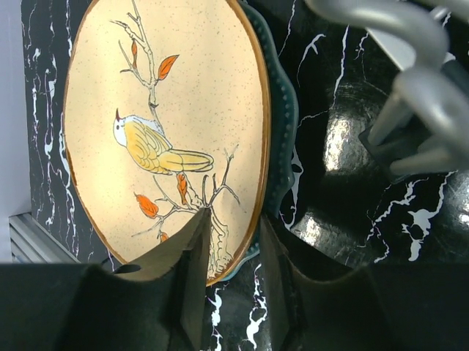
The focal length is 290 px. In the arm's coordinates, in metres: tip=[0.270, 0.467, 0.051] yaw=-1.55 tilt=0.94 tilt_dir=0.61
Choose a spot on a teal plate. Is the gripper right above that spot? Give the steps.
Teal plate: at (283, 100)
Where the gripper would land: (241, 213)
Offset right in the image ≈ 0.024 m
Offset up in the image ≈ 0.057 m
Image right, in the arm's axes = (cos(yaw), sin(yaw)) = (cos(-1.55), sin(-1.55)) = (0.021, -1.000)
Image up, in the arm's axes = (-sin(yaw), cos(yaw)) = (1.000, 0.021)
Move = offset right × image right + offset up × image up = 0.024 × (0.021, -1.000) + 0.057 × (1.000, 0.021) = (0.058, -0.023) m
Target = tip + move = (0.270, 0.467) + (0.058, -0.023) = (0.328, 0.444) m
Length of the move = √(0.058² + (-0.023)²) = 0.062 m
Lined up (within 0.02 m)? 0.062 ≥ 0.02, so no
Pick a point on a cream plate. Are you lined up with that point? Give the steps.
Cream plate: at (166, 113)
Where the gripper would land: (241, 213)
Offset right in the image ≈ -0.062 m
Offset up in the image ≈ 0.056 m
Image right, in the arm's axes = (cos(yaw), sin(yaw)) = (cos(-1.55), sin(-1.55)) = (0.021, -1.000)
Image up, in the arm's axes = (-sin(yaw), cos(yaw)) = (1.000, 0.021)
Move = offset right × image right + offset up × image up = -0.062 × (0.021, -1.000) + 0.056 × (1.000, 0.021) = (0.055, 0.063) m
Target = tip + move = (0.270, 0.467) + (0.055, 0.063) = (0.325, 0.530) m
Length of the move = √(0.055² + 0.063²) = 0.084 m
Lined up (within 0.02 m)? 0.084 ≥ 0.02, so no
